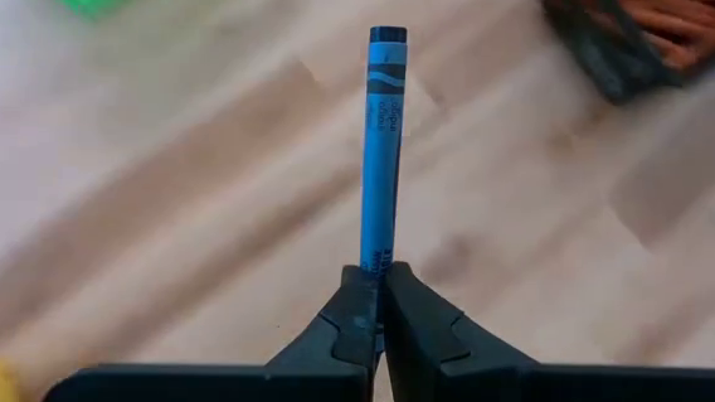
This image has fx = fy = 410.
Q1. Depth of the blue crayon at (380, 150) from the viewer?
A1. ~9.3 cm

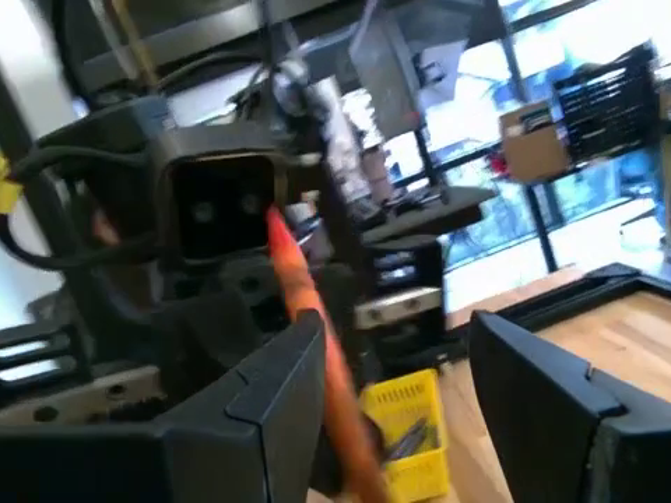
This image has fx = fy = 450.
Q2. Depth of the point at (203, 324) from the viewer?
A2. ~15.0 cm

